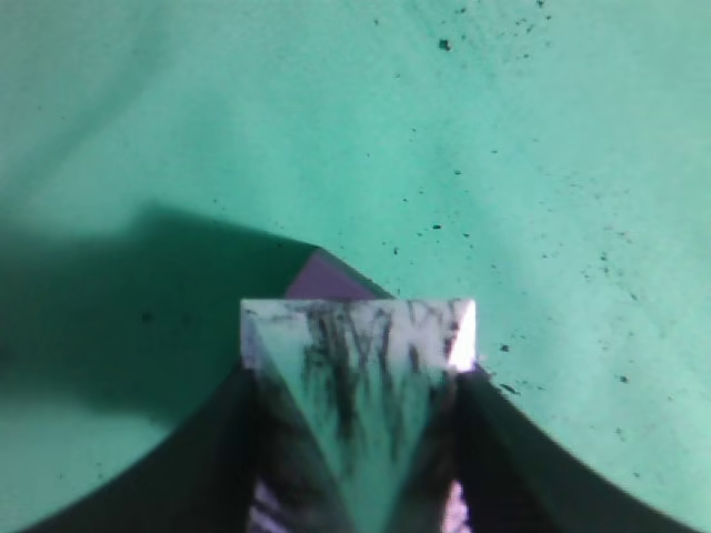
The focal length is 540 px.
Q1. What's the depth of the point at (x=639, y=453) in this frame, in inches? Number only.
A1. 8.9

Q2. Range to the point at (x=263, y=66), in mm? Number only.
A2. 229

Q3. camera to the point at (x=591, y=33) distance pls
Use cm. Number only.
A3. 23.1

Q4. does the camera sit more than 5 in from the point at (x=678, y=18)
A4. yes

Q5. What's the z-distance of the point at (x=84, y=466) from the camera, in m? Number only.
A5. 0.226

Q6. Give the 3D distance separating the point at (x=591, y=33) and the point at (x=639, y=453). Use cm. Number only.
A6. 17.6

